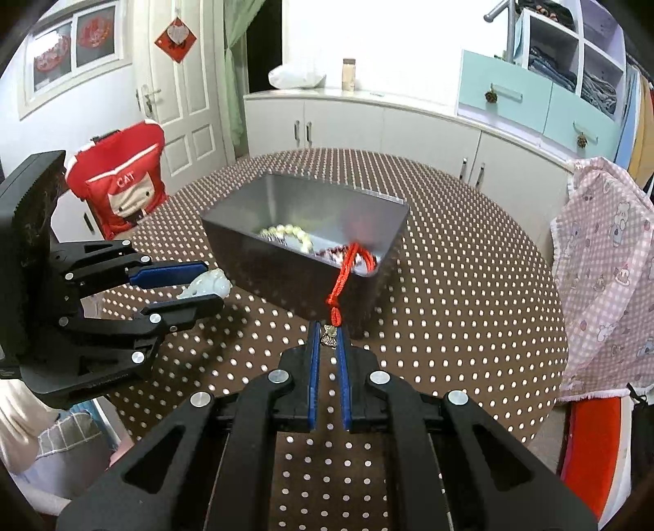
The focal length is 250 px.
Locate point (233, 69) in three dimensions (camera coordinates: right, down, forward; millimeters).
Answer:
(-851, -1803, 1672)

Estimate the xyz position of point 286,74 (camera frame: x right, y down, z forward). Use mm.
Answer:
(-225, -1073, 1104)

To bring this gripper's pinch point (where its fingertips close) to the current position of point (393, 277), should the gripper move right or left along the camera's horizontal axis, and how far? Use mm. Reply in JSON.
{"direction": "right", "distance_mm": 59}

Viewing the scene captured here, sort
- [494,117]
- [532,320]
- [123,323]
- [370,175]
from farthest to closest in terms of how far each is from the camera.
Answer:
[494,117] → [370,175] → [532,320] → [123,323]

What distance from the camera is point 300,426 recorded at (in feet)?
0.21

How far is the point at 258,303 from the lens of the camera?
0.20 metres

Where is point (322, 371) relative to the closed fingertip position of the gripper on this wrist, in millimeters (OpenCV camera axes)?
(-4, 35, 32)

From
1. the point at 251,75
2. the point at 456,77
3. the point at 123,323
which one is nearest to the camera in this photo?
the point at 123,323

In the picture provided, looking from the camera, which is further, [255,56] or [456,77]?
[255,56]

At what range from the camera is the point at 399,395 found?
69 mm

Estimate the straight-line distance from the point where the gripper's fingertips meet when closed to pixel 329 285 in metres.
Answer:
0.03

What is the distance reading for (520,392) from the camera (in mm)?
133

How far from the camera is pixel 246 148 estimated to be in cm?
229.9

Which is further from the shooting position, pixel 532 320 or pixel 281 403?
pixel 532 320

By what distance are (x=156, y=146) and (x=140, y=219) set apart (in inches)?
11.78

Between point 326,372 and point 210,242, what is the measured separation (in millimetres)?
134

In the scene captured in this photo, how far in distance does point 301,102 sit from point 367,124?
1.071 feet

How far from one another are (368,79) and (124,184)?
1.32m

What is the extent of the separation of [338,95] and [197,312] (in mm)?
1056

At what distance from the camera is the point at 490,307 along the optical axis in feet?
0.63

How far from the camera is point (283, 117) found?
103.9cm

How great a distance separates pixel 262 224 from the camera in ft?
0.83

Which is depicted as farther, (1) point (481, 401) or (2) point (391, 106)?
(2) point (391, 106)

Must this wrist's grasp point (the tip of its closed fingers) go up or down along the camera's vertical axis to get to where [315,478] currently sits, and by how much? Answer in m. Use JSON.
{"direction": "down", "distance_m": 0.086}

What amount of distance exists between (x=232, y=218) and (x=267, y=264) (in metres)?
0.07

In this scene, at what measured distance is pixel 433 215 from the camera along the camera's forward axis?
11.85 inches

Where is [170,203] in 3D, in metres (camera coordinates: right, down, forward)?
(-0.242, -0.098, 0.328)
